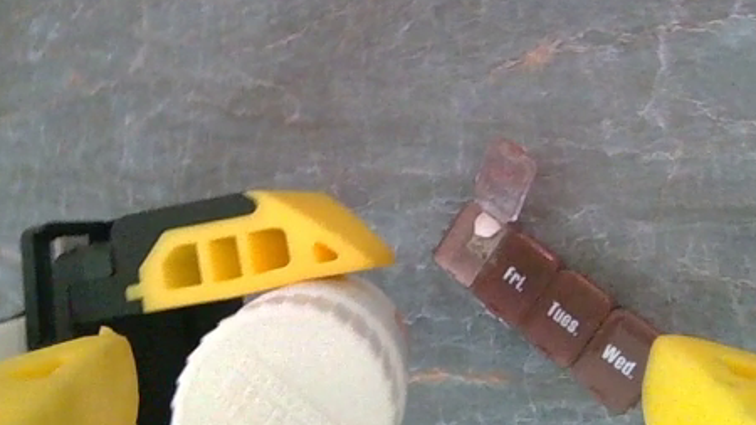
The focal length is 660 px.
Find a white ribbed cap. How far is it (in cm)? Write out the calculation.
Position in the image: (289, 398)
Edges: (173, 404), (404, 404)
Apparent span = 404 - 173 = 231 px
Real span ≈ 4.3 cm
Distance = focal length × real span / apparent span = 660 × 4.3 / 231 = 12.3 cm
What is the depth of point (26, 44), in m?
0.56
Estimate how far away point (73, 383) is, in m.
0.08
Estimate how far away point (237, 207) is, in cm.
16.8
